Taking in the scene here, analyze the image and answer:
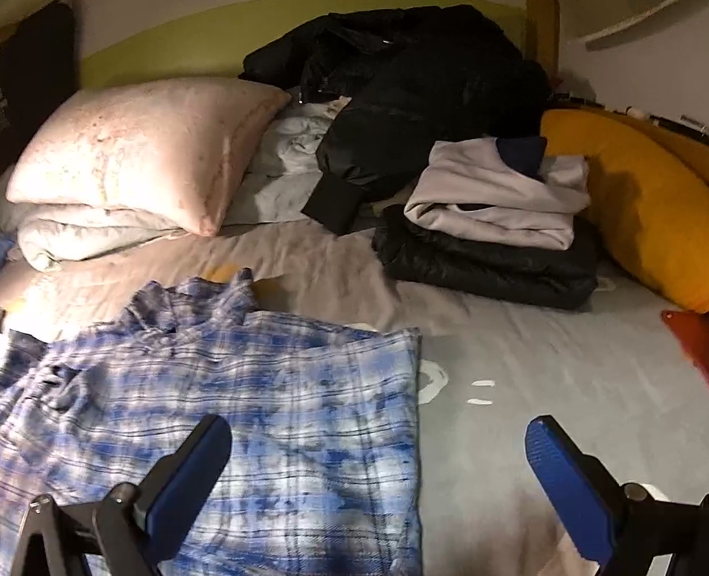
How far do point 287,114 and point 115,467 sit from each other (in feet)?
2.44

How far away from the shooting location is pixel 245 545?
0.17m

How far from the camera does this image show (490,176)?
1.244 feet

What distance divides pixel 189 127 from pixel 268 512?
0.64 m

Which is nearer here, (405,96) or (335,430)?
(335,430)

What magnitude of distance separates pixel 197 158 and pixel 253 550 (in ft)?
2.00

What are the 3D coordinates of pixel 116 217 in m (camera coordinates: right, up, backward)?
(-0.508, 0.160, -0.606)

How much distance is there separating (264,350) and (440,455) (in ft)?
0.66

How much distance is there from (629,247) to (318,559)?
0.55 m

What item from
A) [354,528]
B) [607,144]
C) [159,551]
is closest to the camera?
[159,551]

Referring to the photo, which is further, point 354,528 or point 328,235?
point 328,235

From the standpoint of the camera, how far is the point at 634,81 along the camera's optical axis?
512 mm

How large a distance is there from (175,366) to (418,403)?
0.25 metres

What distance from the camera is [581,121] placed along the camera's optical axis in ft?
1.73

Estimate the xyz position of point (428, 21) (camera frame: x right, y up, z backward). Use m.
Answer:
(0.159, 0.645, -0.642)

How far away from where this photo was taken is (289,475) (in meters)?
0.20

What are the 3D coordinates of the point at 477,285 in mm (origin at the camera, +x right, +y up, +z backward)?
(143, 5, -391)

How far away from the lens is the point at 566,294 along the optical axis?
344 mm

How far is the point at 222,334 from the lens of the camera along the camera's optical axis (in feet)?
1.20

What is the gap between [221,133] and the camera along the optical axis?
59.9 centimetres

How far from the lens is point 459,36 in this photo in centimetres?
63.7

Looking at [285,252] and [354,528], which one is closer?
[354,528]

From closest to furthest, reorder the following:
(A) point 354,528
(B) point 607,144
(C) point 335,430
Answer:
(A) point 354,528 < (C) point 335,430 < (B) point 607,144
